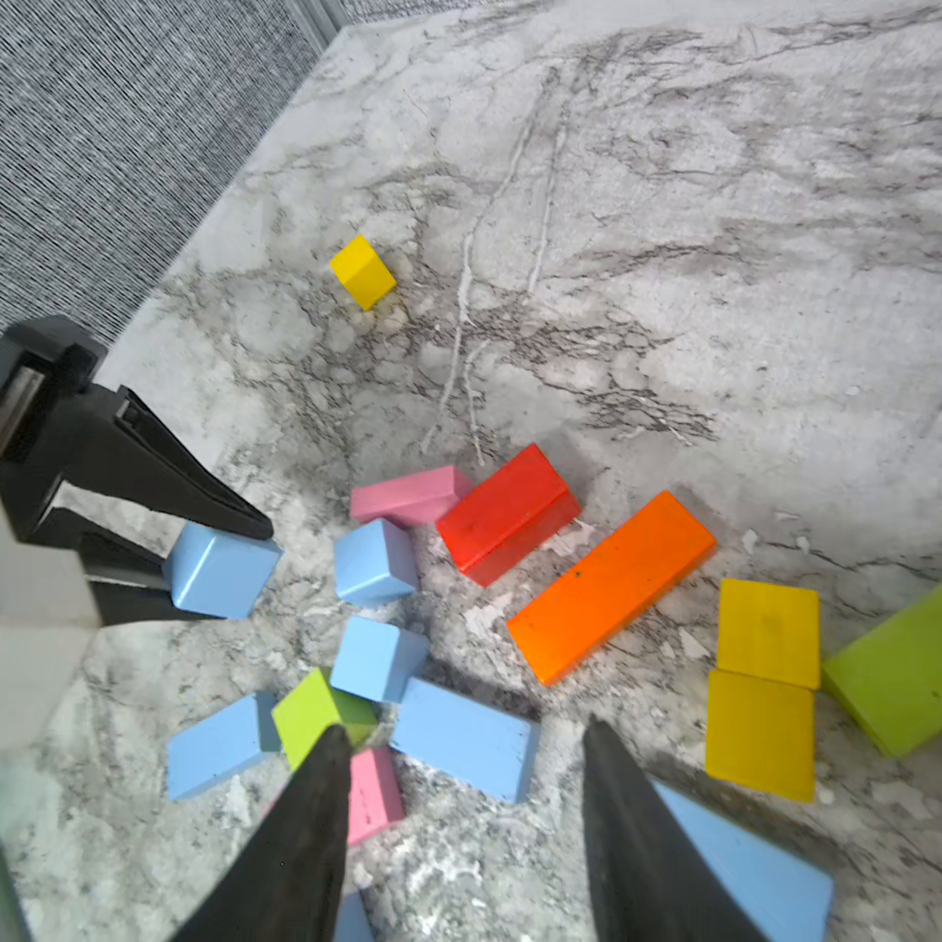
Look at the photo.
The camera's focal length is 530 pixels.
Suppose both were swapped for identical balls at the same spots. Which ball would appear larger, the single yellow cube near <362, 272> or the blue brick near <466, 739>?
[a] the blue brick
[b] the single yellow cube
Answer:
a
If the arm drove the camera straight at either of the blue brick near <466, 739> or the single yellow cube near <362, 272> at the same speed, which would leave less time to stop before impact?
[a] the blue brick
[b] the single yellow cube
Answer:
a
